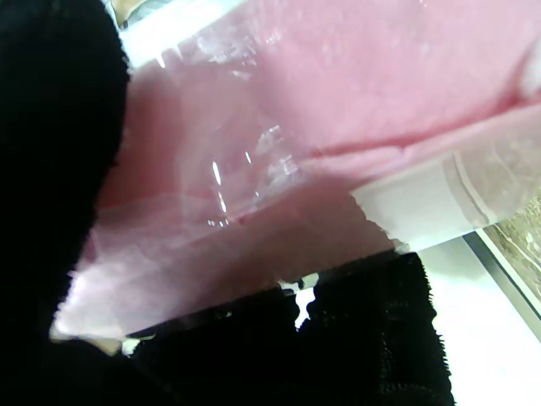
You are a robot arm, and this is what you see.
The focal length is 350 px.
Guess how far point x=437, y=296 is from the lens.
52.4 centimetres

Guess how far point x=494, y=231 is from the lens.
43.1 centimetres

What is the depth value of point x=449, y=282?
52.9 centimetres

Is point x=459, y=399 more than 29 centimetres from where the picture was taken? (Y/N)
Y

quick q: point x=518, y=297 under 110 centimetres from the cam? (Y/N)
Y

